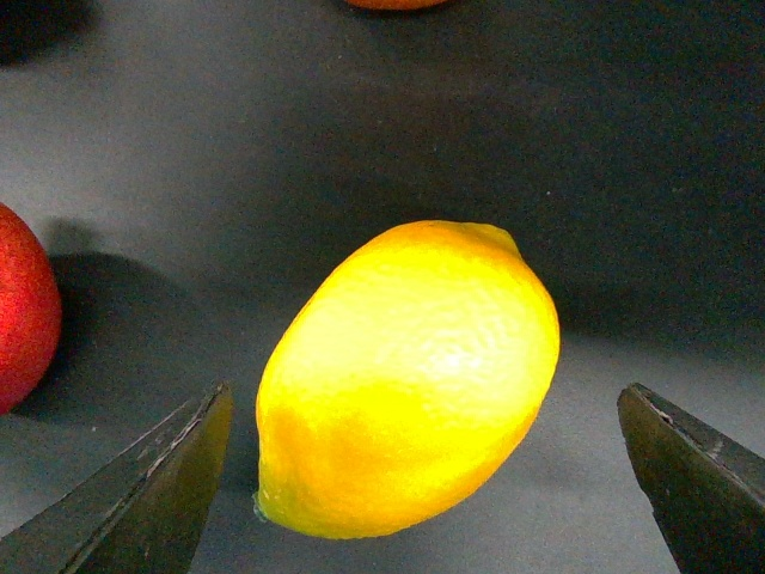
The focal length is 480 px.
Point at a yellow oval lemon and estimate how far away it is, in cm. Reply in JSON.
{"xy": [412, 377], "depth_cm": 9.8}
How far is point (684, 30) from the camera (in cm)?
19.0
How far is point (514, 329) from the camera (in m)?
0.104
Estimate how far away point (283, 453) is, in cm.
10.6
